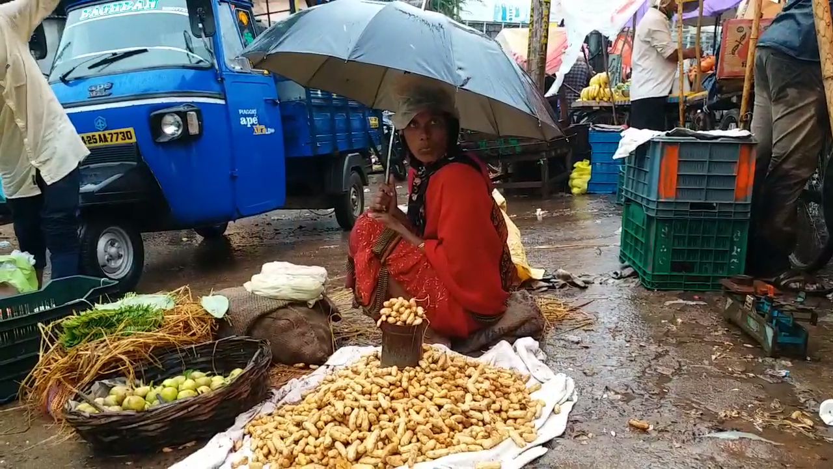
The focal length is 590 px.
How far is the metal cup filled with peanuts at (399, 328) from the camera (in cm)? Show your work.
Opposite edges: (402, 297), (402, 368)
Actual span: about 33.4 cm
Span in the image = 368 - 297 = 71 px
Depth = focal length * actual span / span in the image = 590 * 33.4 / 71 = 277.5 cm
